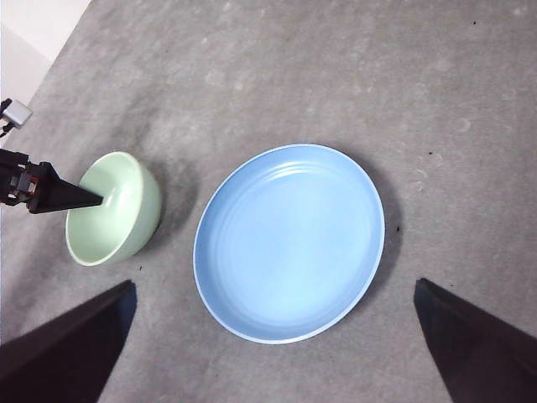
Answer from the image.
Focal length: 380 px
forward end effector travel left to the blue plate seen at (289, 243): 232 mm
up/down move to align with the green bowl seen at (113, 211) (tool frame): down: 123 mm
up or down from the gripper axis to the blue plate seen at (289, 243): down
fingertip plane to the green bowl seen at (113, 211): 359 mm
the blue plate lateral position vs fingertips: right: 14 mm
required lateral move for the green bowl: left
